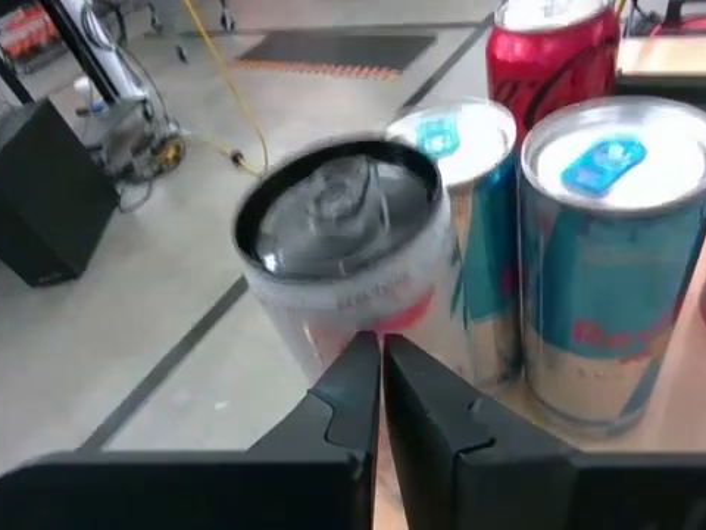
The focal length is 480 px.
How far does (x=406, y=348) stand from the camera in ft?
0.312

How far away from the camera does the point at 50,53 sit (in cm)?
431.2

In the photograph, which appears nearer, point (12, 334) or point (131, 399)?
point (131, 399)

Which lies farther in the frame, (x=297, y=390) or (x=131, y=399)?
(x=131, y=399)

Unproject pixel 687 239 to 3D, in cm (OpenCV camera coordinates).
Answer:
(9.2, -0.7, 13.4)

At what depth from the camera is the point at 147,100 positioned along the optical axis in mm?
3014

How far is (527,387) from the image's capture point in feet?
0.741

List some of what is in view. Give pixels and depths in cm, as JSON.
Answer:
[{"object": "white can", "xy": [340, 252], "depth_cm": 11.0}]

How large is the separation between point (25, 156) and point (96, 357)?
34.30 inches

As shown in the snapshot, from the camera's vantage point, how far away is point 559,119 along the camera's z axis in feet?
0.505

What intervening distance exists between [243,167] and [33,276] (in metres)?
1.029

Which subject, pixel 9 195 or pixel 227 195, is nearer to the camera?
pixel 9 195

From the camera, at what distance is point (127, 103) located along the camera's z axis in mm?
2969

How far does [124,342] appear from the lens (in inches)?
65.16

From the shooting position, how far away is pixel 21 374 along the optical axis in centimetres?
167.0

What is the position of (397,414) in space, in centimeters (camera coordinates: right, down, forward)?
(0.8, 2.7, 8.6)

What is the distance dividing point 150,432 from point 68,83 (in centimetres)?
323.0

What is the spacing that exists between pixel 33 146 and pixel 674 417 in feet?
7.448
